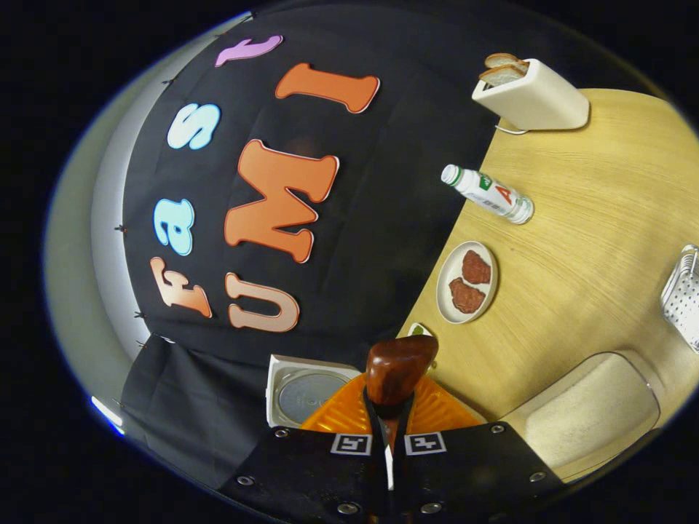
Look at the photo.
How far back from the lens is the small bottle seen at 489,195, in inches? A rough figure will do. Its depth is about 12 in.
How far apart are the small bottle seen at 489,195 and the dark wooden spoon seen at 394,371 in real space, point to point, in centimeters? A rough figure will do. Looks like 35 cm.
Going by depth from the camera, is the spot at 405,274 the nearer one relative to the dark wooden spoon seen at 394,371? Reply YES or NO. NO
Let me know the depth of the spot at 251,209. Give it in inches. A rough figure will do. That's 26 in.
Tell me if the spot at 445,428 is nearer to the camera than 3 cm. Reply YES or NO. NO
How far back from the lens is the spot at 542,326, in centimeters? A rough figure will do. About 25 cm from the camera.
